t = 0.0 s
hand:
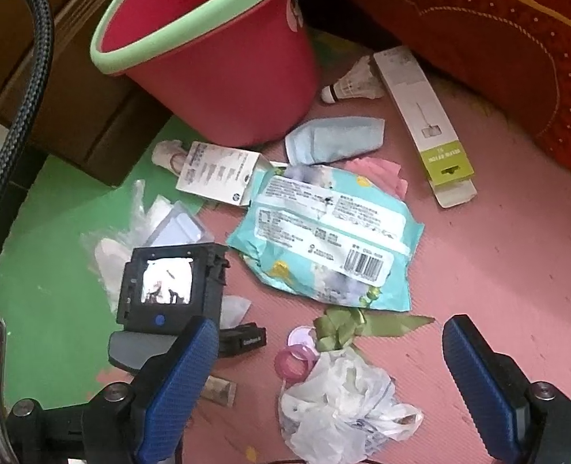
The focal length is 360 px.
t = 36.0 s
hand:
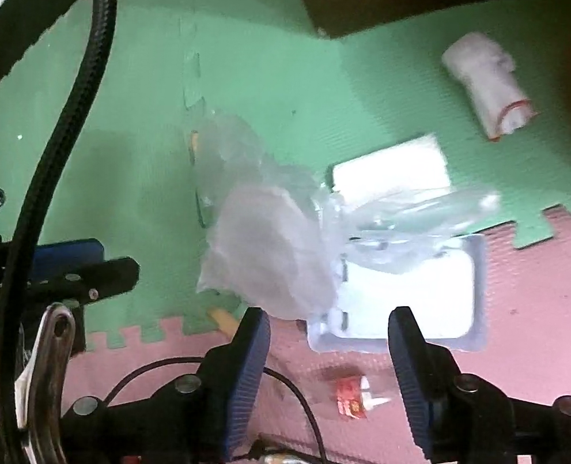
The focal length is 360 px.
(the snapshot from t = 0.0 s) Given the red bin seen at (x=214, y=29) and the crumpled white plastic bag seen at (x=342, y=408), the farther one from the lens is the crumpled white plastic bag.
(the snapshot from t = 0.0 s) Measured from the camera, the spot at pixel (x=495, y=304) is 33.6 cm away.
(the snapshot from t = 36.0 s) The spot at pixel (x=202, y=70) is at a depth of 32.0 cm.
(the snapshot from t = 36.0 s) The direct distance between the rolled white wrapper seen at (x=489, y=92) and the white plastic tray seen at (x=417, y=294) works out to 14.8 cm.
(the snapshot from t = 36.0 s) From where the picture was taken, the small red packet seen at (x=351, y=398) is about 22.6 cm away.
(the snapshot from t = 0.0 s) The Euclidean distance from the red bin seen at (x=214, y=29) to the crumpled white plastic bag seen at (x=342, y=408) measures 37.4 cm.
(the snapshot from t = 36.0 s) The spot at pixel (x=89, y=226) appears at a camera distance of 35.8 cm.
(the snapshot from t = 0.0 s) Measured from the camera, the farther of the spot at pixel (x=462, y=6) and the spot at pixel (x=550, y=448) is the spot at pixel (x=462, y=6).
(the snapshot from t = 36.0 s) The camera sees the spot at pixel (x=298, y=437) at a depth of 24.8 cm.
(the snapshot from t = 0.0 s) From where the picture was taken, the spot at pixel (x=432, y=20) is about 31.3 cm away.
